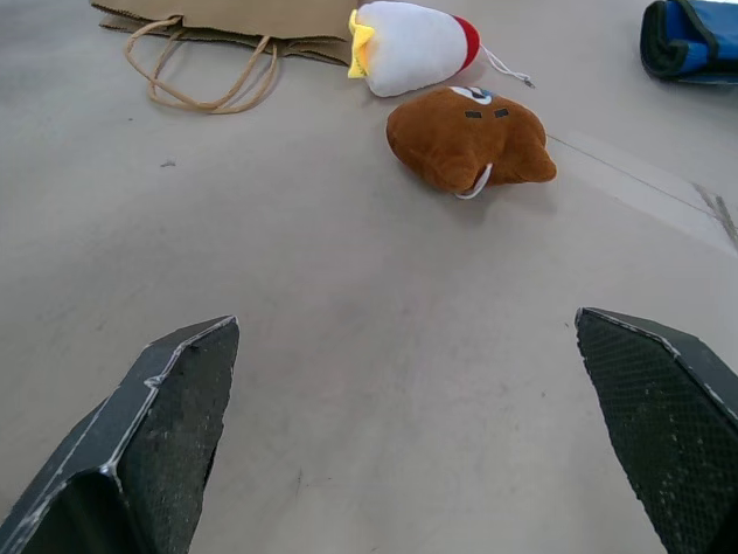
1. Which one is closer up, pixel (389, 477) or pixel (674, 209)? Reply in plain English.
Of pixel (389, 477) and pixel (674, 209), the lower depth value goes to pixel (389, 477).
2. What's the z-distance of pixel (660, 172) from the camera, in cm? Reply in plain English.
From the viewpoint of this photo, pixel (660, 172) is 31.5 cm away.
3. depth from camera for pixel (437, 387)
(in cm) Reply in plain English.
The picture puts pixel (437, 387) at a depth of 20.5 cm.
4. Which has more distance from the camera: pixel (155, 21) or pixel (318, 480)? Reply in plain English.
Of pixel (318, 480) and pixel (155, 21), the one farther from the camera is pixel (155, 21).
5. Given 50 cm, is pixel (228, 167) nearer the camera than that?
Yes.
6. What's the distance between pixel (674, 209) and pixel (155, 21), in cm? Reply in plain English.
The Euclidean distance from pixel (674, 209) to pixel (155, 21) measures 39.2 cm.
